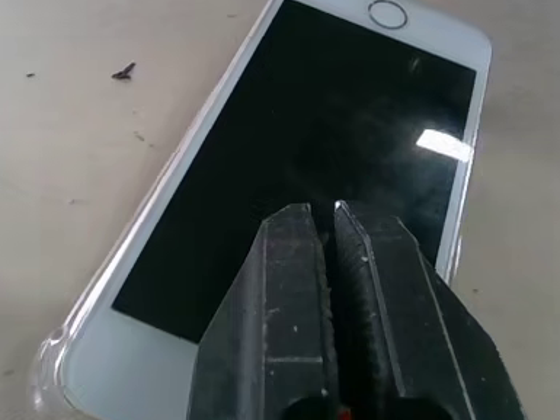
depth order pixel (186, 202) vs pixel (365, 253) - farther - pixel (186, 202)
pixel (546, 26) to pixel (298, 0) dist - 3.3 inches
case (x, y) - (56, 377)
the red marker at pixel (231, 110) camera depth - no red marker in this image
